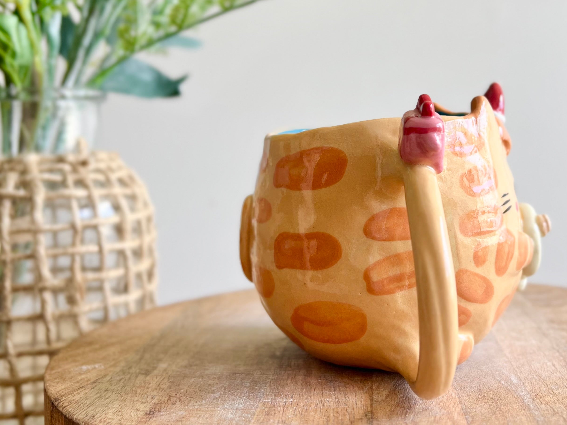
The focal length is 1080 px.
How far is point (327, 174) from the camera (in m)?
0.42
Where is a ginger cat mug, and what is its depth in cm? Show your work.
Position in the image: (390, 237)
Opposite edges: (251, 280), (529, 206)
Size in the image = sqrt((529 - 251)^2 + (280 - 206)^2) = 288 px
Actual size: about 11.2 cm
Distance = focal length * actual size / size in the image = 1080 * 11.2 / 288 = 42.0 cm
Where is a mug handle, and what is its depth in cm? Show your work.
Position in the image: (430, 250)
Opposite edges: (422, 97), (438, 395)
Size in the image = sqrt((438 - 422)^2 + (395 - 97)^2) = 298 px
Actual size: about 10.5 cm
Distance = focal length * actual size / size in the image = 1080 * 10.5 / 298 = 38.1 cm
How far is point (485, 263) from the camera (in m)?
0.42
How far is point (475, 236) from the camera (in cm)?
42.1
